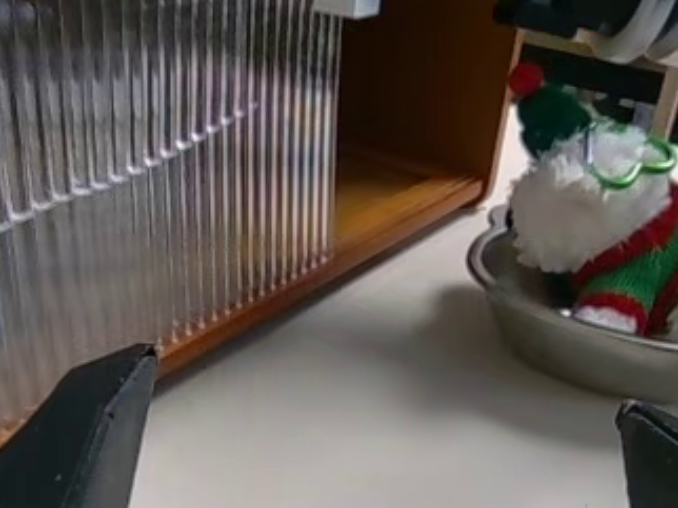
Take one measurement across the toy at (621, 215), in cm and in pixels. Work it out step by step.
True size ~ 6.6 cm
Edge pixels: (559, 275), (675, 164)
Size in the image = sqrt((675 - 559)**2 + (275 - 164)**2) = 161 px
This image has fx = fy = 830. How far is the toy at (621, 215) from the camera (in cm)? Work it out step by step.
Depth = focal length * true size / size in the image = 830 * 6.6 / 161 = 34.0 cm
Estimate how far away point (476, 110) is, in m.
0.502
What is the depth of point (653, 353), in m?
0.329
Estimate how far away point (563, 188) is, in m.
0.342
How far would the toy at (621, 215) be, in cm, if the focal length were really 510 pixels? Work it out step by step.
Depth = focal length * true size / size in the image = 510 * 6.6 / 161 = 20.9 cm
